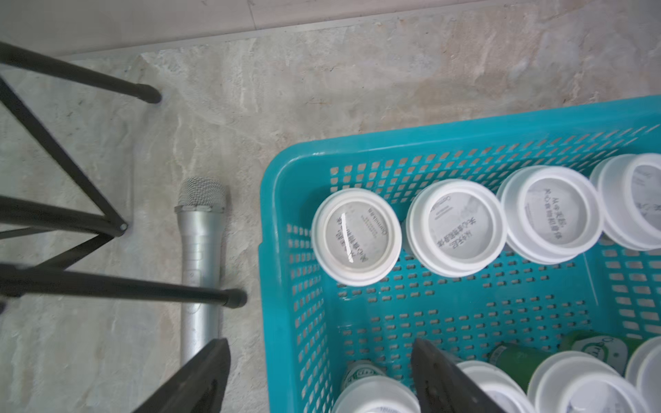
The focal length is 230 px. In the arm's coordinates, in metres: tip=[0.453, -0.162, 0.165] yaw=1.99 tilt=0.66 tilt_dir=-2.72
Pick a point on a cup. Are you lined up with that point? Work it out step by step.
Cup: at (375, 396)
Where the gripper would land if lowered straight down: (322, 297)
Gap right in the image ~ 0.036 m
Gap up in the image ~ -0.056 m
Image right, in the arm's axes = (cos(yaw), sin(yaw)) = (cos(1.99), sin(1.99)) = (-0.407, 0.913)
Image up, in the arm's axes = (-sin(yaw), cos(yaw)) = (-0.913, -0.407)
Move = gap right * image right + gap up * image up = 0.036 * (-0.407, 0.913) + (-0.056) * (-0.913, -0.407) = (0.036, 0.056) m
Target = tip + move = (0.453, -0.162) + (0.036, 0.056) = (0.489, -0.106) m
Distance to move = sqrt(0.036**2 + 0.056**2) = 0.067 m
Lined up (within 0.02 m)? 0.067 >= 0.02, so no
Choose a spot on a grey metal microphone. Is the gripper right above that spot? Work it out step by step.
Grey metal microphone: at (200, 250)
Where the gripper would land if lowered straight down: (322, 297)
Gap right in the image ~ -0.117 m
Gap up in the image ~ 0.043 m
Image right, in the arm's axes = (cos(yaw), sin(yaw)) = (cos(1.99), sin(1.99)) = (-0.407, 0.913)
Image up, in the arm's axes = (-sin(yaw), cos(yaw)) = (-0.913, -0.407)
Move = gap right * image right + gap up * image up = -0.117 * (-0.407, 0.913) + 0.043 * (-0.913, -0.407) = (0.008, -0.124) m
Target = tip + move = (0.453, -0.162) + (0.008, -0.124) = (0.461, -0.286) m
Distance to move = sqrt(0.008**2 + (-0.124)**2) = 0.124 m
Lined up (within 0.02 m)? 0.124 >= 0.02, so no
